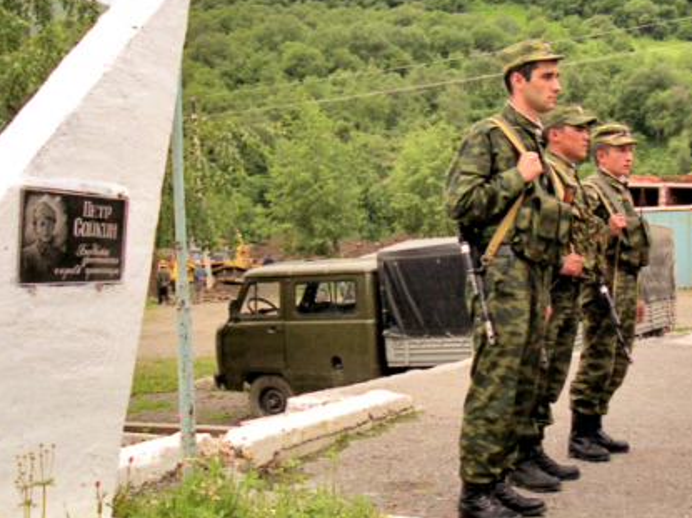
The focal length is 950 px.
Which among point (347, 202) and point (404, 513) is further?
point (347, 202)

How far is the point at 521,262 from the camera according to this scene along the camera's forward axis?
4.32 meters

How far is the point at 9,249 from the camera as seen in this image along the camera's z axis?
3.52 m

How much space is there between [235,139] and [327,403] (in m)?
9.66

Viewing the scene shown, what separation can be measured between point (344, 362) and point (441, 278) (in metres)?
1.63

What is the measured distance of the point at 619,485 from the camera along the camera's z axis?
16.6 feet

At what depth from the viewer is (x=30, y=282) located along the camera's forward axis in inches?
142

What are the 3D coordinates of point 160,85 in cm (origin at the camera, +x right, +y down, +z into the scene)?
(-83, -77, 424)

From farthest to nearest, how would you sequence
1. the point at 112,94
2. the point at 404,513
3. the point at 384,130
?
the point at 384,130 → the point at 404,513 → the point at 112,94

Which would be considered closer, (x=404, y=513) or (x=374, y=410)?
(x=404, y=513)

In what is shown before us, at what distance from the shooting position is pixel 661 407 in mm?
7480

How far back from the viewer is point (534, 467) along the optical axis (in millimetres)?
5117

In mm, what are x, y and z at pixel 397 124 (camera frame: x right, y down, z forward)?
(4224, -10976, 77031)

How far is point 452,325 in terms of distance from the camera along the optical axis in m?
12.0

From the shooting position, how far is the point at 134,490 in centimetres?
483

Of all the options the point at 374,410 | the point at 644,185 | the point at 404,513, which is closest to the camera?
the point at 404,513

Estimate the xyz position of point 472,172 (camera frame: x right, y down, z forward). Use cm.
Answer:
(58, -39, 430)

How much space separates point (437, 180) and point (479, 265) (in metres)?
47.4

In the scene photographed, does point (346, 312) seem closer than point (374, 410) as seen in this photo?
No

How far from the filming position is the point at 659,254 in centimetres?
1477

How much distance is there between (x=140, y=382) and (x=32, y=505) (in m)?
13.4

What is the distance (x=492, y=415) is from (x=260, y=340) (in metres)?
8.50

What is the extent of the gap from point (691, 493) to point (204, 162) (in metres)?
11.8
